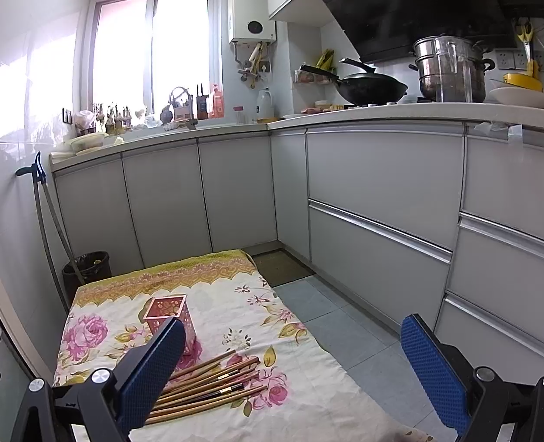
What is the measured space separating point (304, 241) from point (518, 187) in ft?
3.355

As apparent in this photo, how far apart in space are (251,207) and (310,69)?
0.824 metres

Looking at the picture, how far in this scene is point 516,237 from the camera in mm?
387

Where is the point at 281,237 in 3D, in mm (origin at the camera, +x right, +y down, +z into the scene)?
(56, 99, 1579)

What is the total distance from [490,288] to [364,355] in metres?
0.485

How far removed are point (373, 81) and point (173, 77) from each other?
149.4 centimetres

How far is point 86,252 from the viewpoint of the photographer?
1170 mm

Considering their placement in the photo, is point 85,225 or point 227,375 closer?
point 227,375

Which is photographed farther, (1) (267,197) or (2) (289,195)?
(1) (267,197)

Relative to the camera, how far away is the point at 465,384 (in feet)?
0.176

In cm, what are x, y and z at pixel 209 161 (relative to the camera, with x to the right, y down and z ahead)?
(-32.7, -31.0, 135.2)

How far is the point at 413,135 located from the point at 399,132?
0.052m

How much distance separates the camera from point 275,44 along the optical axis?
1700mm

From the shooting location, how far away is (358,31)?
1.113 metres

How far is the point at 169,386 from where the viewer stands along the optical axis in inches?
15.31

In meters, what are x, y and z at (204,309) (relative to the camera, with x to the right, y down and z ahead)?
(-0.171, 0.215, 0.624)

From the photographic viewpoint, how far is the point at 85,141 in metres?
1.226

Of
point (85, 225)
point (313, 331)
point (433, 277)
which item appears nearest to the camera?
point (433, 277)

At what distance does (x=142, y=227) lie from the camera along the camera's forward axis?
128.5 cm

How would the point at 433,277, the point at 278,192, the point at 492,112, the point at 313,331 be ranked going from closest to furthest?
the point at 492,112 < the point at 433,277 < the point at 313,331 < the point at 278,192

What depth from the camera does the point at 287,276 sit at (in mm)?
1368

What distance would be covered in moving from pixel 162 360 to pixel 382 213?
0.808 meters

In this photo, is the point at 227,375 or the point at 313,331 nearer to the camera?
the point at 227,375
